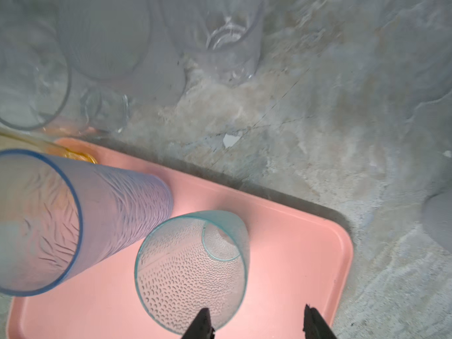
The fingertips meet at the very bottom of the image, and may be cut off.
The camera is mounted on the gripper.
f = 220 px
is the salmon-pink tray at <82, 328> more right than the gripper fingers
No

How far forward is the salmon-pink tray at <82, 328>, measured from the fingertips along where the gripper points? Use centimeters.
Approximately 11.6 cm.

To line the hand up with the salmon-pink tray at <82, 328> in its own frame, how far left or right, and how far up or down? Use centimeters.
Left: 21.8 cm; down: 18.0 cm.

